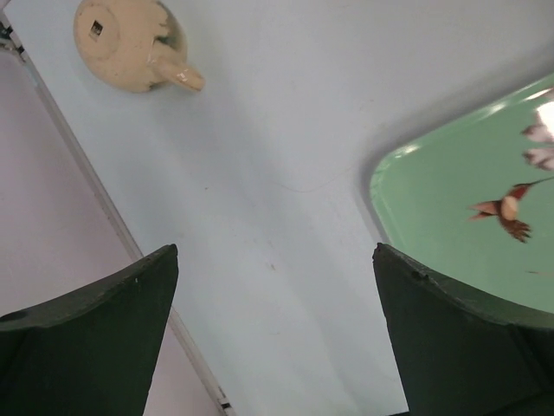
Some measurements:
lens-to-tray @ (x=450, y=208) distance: 0.345 meters
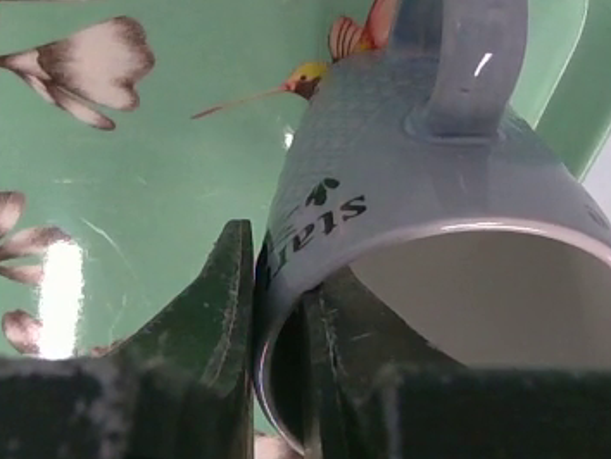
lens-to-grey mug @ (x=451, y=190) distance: 0.103 meters
